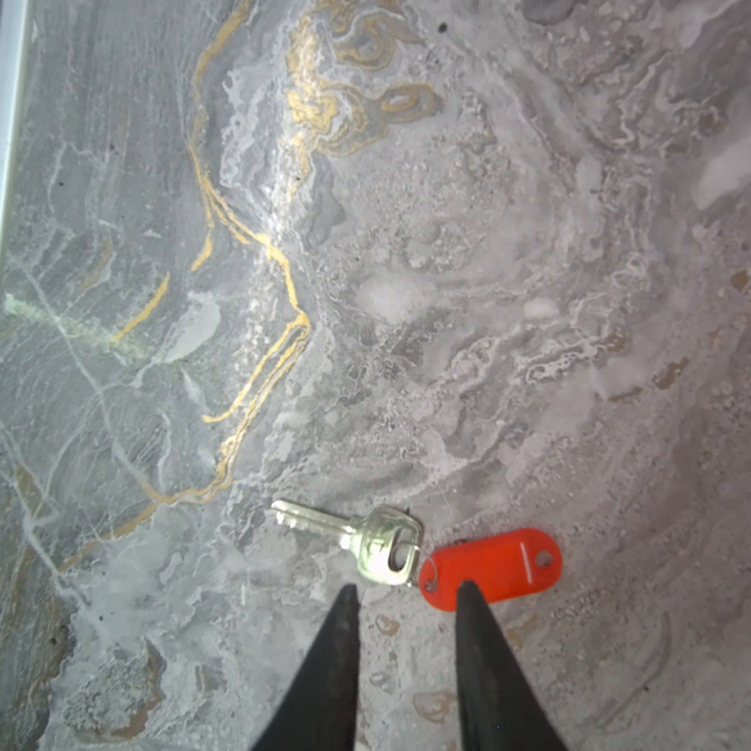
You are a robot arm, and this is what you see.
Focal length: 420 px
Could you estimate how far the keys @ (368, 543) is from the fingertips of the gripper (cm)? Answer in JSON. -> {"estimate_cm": 5.7}
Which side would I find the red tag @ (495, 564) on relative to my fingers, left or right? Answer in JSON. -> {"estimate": "right"}
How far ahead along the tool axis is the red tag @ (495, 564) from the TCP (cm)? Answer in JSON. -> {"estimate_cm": 3.9}
